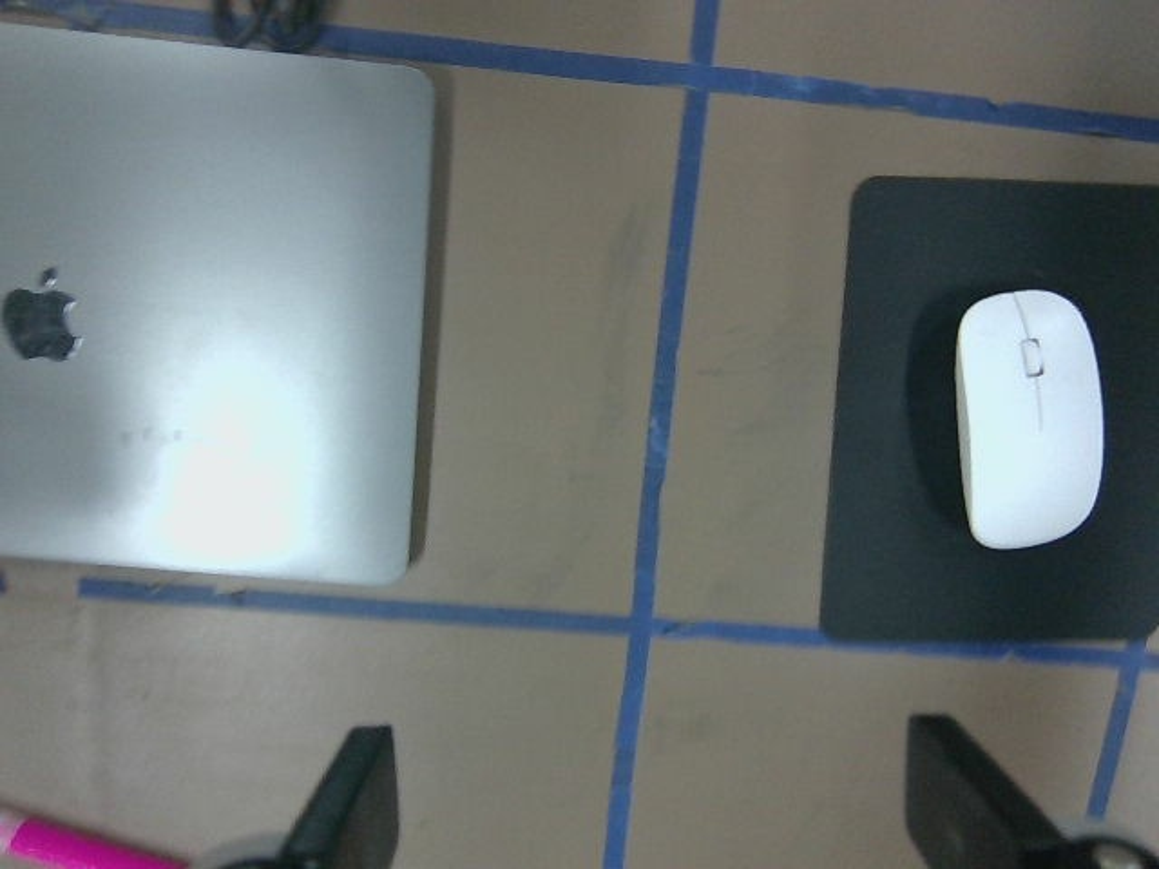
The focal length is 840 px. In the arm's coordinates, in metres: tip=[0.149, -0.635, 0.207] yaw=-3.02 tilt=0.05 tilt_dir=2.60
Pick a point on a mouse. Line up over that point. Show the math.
Mouse: pixel (1027, 362)
Where the gripper would land: (591, 506)
Offset right in the picture ≈ 0.183 m
Offset up in the picture ≈ 0.060 m
Picture right, in the arm's axes = (cos(yaw), sin(yaw)) = (cos(-3.02), sin(-3.02)) = (-0.993, -0.121)
Picture up, in the arm's axes = (-sin(yaw), cos(yaw)) = (0.121, -0.993)
Move = offset right × picture right + offset up × picture up = 0.183 × (-0.993, -0.121) + 0.060 × (0.121, -0.993) = (-0.174, -0.082) m
New position = tip + move = (0.149, -0.635) + (-0.174, -0.082) = (-0.025, -0.717) m
Distance to move = √((-0.174)² + (-0.082)²) = 0.192 m
Lined up before moving (within 0.02 m)? 0.192 ≥ 0.02, so no
